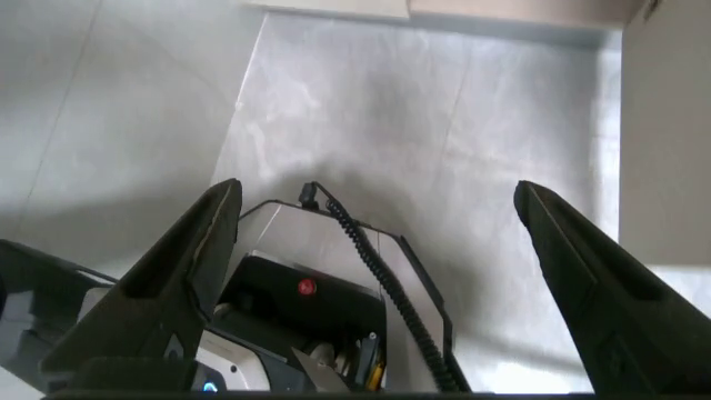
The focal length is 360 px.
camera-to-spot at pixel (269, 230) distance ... 620 mm
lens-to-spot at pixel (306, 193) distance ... 644 mm
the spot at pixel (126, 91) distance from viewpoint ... 711 mm
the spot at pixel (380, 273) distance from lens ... 534 mm
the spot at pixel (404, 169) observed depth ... 818 mm
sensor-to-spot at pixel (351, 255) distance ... 558 mm
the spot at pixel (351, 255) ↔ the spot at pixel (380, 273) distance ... 54 mm
